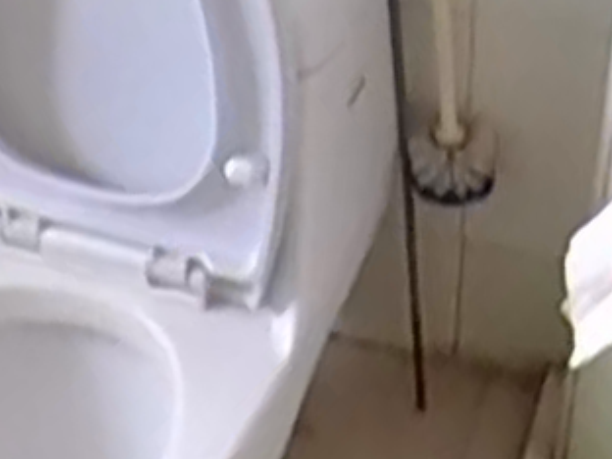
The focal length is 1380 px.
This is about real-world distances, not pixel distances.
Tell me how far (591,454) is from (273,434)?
1.336ft

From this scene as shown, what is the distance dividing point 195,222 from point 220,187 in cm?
5.1

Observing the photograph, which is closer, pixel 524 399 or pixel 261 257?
pixel 261 257

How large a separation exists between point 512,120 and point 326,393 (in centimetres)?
46.7

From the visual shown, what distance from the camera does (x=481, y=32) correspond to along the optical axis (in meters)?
1.254

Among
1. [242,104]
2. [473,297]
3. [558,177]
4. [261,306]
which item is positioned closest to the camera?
[242,104]

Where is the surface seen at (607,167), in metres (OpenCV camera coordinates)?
(0.252, -0.052, 1.139)

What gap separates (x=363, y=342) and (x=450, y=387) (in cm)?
11.1

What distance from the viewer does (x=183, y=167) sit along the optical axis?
111.4 centimetres

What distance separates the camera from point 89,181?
117.7 centimetres

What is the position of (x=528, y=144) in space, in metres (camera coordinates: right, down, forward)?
(0.215, -0.083, 1.322)

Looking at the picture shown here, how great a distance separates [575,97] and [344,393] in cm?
52.8

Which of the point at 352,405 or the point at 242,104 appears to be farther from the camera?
the point at 352,405

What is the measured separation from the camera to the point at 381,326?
1560mm

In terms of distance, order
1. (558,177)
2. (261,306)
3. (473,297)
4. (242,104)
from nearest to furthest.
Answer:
1. (242,104)
2. (261,306)
3. (558,177)
4. (473,297)

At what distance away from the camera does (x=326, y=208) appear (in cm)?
118.9

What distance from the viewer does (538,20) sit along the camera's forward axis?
1214 mm

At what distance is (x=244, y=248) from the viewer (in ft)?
3.711

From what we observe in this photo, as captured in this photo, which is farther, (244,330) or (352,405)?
(352,405)

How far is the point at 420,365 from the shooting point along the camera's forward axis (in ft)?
5.103

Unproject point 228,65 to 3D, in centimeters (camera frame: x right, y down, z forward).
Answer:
(-5.8, -12.4, 104.2)

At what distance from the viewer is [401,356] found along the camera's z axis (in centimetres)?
156.5

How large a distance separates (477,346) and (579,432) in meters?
0.152
